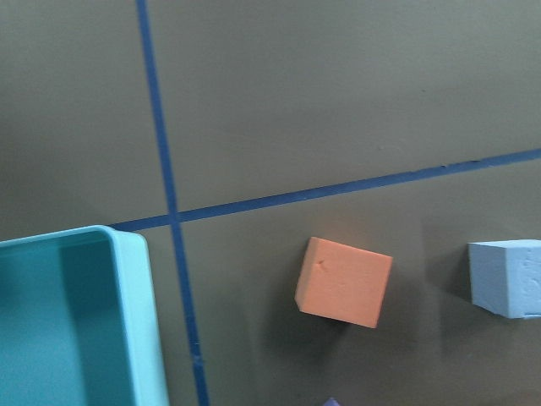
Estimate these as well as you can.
Is the spot at pixel 337,283 nearer the camera than the spot at pixel 163,254, or is it the reverse? Answer in JSON.
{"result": "spot at pixel 337,283"}
distance camera the spot at pixel 199,292
(Unit: centimetres) Answer in JSON.
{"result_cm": 37}
Measure the spot at pixel 185,105 to the spot at pixel 7,348, straight line. (Unit: centimetres) Answer in JSON.
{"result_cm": 28}
depth from camera for the spot at pixel 471,389
(Unit: centimetres) Answer in JSON.
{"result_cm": 38}
What is the distance between the spot at pixel 199,292 and the spot at pixel 471,389, measured point to point? (Unit: centimetres) Answer in JSON.
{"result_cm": 28}
How far away does the spot at pixel 187,74 sit from the point where this was shot? (Unit: centimetres) Answer in JSON.
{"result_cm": 38}
Work out how far the spot at pixel 163,254 is from the spot at pixel 187,74. (Unit: centimetres) Answer in JSON.
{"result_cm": 17}
Please verify whether the lens is less than 20 cm from the spot at pixel 7,348. Answer in JSON.
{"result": false}
